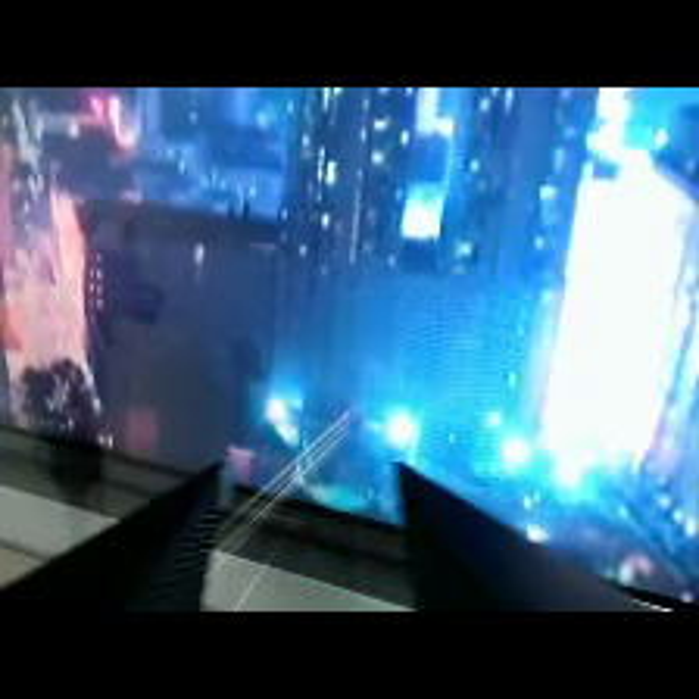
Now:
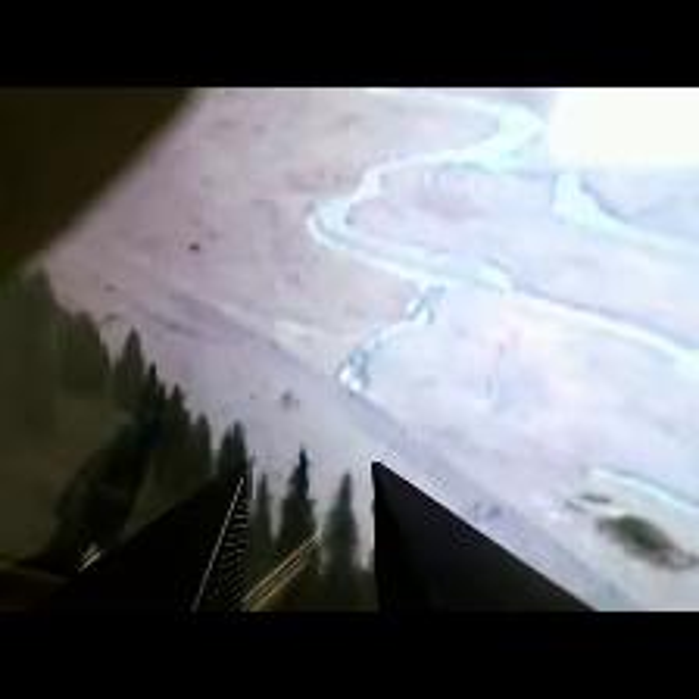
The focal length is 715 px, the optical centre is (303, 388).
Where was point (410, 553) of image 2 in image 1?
on the gripper
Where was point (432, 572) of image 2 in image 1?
on the gripper
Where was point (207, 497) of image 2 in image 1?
on the gripper
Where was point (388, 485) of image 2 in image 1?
on the gripper
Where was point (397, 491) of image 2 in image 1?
on the gripper
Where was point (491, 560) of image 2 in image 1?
on the gripper
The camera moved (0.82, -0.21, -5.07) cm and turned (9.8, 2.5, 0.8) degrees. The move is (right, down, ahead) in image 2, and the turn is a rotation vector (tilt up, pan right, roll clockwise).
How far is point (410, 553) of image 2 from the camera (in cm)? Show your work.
Match in image 1: it moves with the camera, so can't triangulate
Depth: about 15.2 cm
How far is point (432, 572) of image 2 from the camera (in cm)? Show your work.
Match in image 1: it moves with the camera, so can't triangulate
Depth: about 13.8 cm
